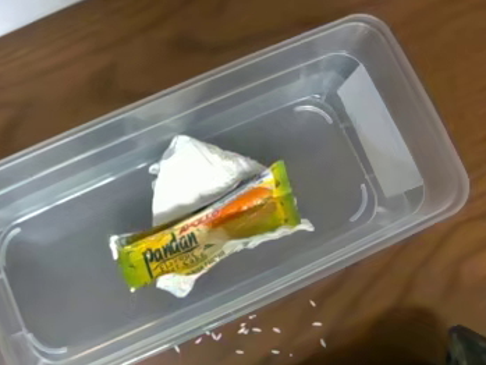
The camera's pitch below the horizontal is 78 deg.
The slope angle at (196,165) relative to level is 18 deg.
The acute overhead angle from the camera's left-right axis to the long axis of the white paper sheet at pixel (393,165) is 59 deg.
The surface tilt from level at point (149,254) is 12 deg.
